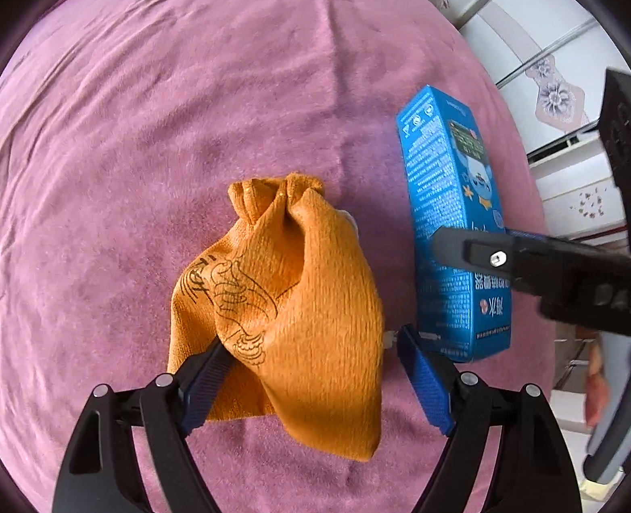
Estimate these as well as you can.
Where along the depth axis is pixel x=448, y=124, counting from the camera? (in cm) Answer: 11.7
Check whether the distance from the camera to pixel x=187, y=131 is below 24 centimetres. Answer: Yes
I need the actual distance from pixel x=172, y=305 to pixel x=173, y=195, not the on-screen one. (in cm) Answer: 6.3
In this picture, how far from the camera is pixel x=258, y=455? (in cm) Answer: 10.5
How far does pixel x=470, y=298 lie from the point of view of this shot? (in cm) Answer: 9.9
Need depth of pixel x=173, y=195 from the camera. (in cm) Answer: 11.7
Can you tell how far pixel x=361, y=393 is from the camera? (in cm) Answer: 7.4
